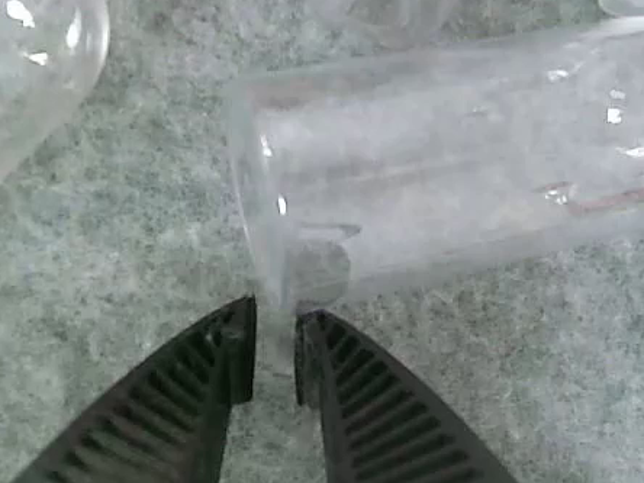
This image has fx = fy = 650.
front-most of the spot at pixel (544,306), the spot at pixel (25,63) = spot at pixel (25,63)
line length the spot at pixel (548,360) to the spot at pixel (544,306) (cm) = 1.2
measured depth of the spot at pixel (446,318) (cm) = 14.4
the spot at pixel (25,63) / the spot at pixel (446,318) distance (cm) = 10.1
the spot at pixel (548,360) camera depth (cm) = 14.9
sensor-to-spot at pixel (517,282) distance (cm) = 14.7
the spot at pixel (150,199) distance from lens (cm) = 13.3
